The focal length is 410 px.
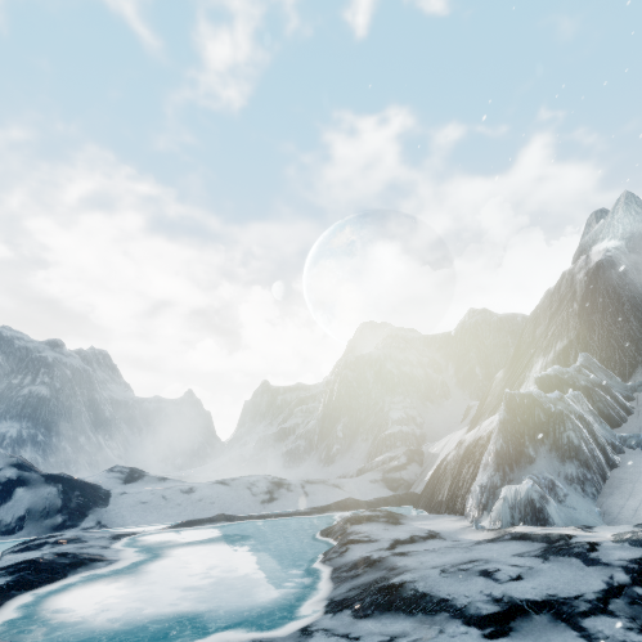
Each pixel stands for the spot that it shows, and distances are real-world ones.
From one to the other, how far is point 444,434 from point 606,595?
51841mm

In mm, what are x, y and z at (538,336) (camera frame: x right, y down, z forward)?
(23420, 1766, 42105)

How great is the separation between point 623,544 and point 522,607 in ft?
16.2

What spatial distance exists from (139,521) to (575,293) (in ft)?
148

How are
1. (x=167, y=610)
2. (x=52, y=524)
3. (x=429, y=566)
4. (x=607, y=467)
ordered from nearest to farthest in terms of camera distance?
(x=429, y=566)
(x=167, y=610)
(x=607, y=467)
(x=52, y=524)

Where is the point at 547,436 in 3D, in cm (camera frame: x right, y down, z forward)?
(1355, 695, 2310)

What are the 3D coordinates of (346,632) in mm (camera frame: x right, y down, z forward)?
(607, 6985, 8875)

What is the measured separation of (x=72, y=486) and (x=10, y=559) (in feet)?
43.9

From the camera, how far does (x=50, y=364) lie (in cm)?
7978

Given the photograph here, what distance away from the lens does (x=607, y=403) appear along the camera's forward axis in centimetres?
2767

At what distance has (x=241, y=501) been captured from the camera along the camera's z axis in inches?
1414

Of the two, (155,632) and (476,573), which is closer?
(476,573)

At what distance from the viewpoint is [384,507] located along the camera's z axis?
32.8m

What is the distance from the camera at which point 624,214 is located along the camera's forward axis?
4792cm

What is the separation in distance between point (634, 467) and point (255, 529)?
23.1 metres

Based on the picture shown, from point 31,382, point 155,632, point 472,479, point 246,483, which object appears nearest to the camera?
point 155,632

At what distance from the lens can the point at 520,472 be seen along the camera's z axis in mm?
21883

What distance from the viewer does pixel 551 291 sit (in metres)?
47.4

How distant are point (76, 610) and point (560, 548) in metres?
15.2

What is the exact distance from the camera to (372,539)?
18.0m

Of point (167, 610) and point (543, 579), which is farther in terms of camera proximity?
point (167, 610)

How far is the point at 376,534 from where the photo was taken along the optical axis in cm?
1907

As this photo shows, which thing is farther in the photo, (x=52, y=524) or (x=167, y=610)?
(x=52, y=524)
